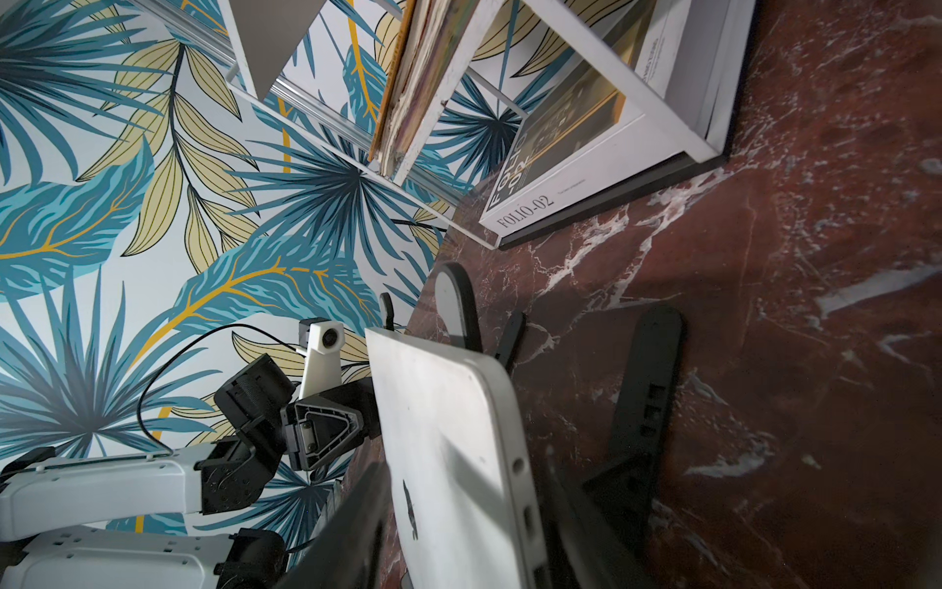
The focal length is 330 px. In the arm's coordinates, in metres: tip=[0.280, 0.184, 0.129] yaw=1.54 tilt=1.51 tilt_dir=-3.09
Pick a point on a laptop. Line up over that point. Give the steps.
Laptop: at (466, 510)
Where the gripper would land: (720, 582)
Error right in the picture ≈ -0.006 m
Error up in the picture ≈ -0.004 m
Picture right, in the arm's axes = (cos(yaw), sin(yaw)) = (cos(1.54), sin(1.54)) = (0.031, 1.000)
Picture up, in the arm's axes = (-sin(yaw), cos(yaw)) = (-1.000, 0.031)
Move = error right × picture right + error up × picture up = -0.006 × (0.031, 1.000) + (-0.004) × (-1.000, 0.031) = (0.004, -0.006) m
Goal = tip + move = (0.280, 0.184) + (0.004, -0.006) = (0.284, 0.178) m
Length of the move = √(0.004² + (-0.006)²) = 0.007 m
Lined up already (within 0.02 m)? 0.007 < 0.02, so yes
